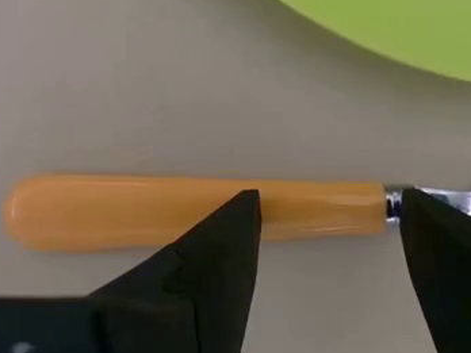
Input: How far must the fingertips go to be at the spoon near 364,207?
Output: From the end effector fingertips to the spoon near 364,207 it is 12 millimetres.
